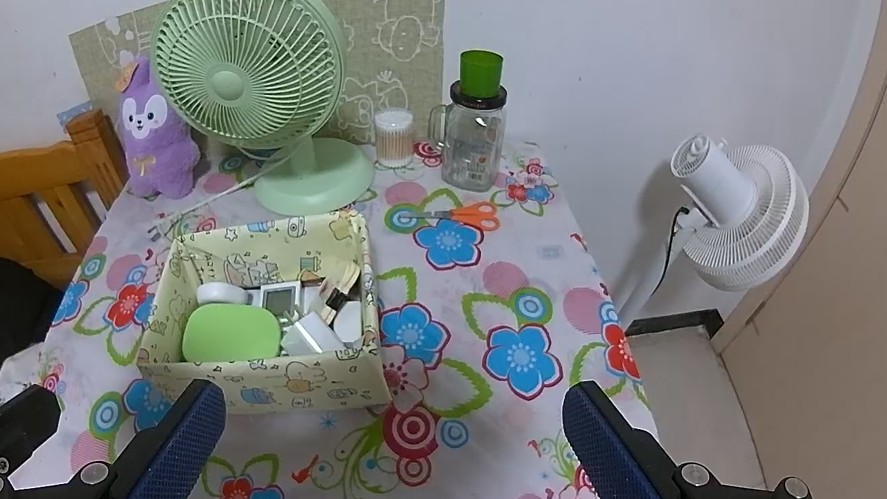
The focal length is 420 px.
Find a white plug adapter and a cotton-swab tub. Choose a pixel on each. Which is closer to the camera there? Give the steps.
White plug adapter: pixel (308, 335), depth ≈ 33.4 cm
Cotton-swab tub: pixel (393, 137), depth ≈ 57.0 cm
Depths: 33.4 < 57.0
Answer: white plug adapter
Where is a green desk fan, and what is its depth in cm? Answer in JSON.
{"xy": [253, 72], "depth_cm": 34.9}
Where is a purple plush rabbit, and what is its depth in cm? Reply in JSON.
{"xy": [154, 127], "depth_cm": 51.1}
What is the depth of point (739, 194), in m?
0.51
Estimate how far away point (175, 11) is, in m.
0.31
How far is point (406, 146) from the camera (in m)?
0.59
